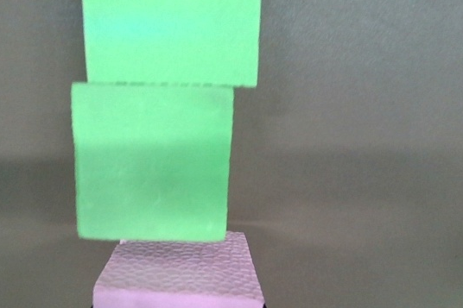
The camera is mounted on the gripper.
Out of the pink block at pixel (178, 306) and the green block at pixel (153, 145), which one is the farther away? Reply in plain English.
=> The green block, it's more distant.
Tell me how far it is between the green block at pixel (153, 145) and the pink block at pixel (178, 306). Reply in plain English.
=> Roughly 2.3 inches.
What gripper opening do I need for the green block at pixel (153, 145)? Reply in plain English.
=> About 2.3 inches across.
